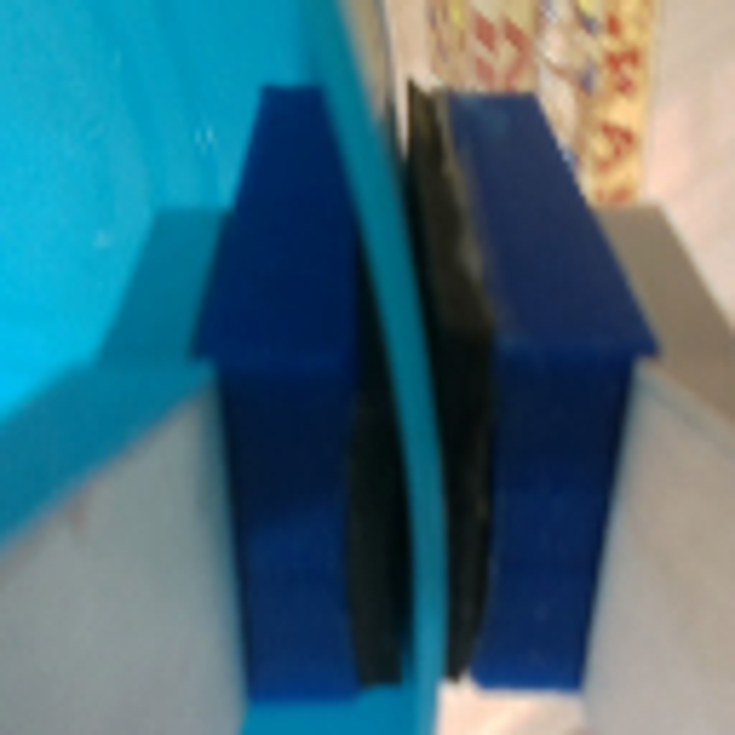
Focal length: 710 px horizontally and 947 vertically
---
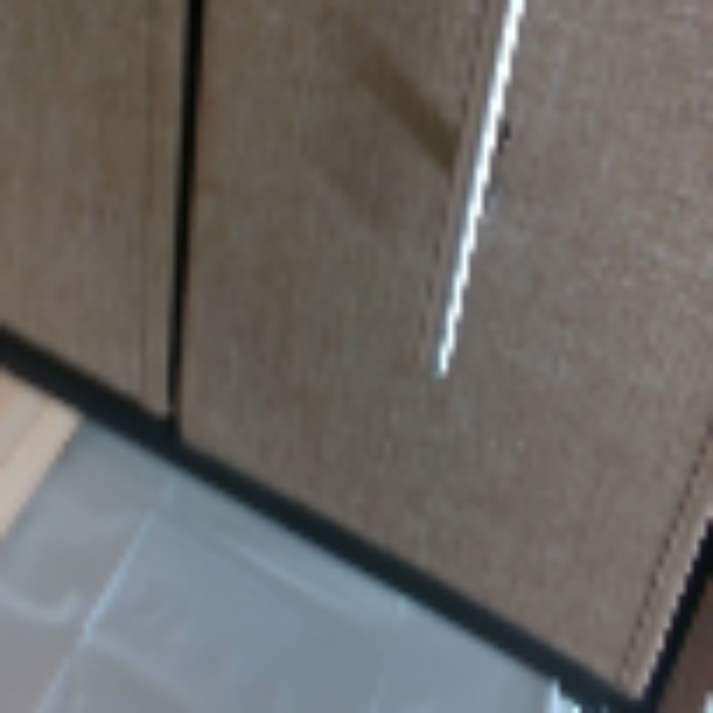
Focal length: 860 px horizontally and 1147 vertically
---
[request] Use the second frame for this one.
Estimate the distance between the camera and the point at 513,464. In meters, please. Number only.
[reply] 0.323
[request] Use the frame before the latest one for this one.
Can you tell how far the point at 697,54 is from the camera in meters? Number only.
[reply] 0.347
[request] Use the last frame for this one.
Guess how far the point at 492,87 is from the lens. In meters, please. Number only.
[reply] 0.241
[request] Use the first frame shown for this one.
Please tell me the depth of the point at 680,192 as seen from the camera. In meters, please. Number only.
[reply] 0.372
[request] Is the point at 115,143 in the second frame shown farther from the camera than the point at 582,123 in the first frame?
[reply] Yes
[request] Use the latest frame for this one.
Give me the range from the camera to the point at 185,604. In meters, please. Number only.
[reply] 0.776
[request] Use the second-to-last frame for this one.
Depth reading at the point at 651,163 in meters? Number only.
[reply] 0.363
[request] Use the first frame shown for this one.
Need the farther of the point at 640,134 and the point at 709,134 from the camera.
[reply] point at 709,134
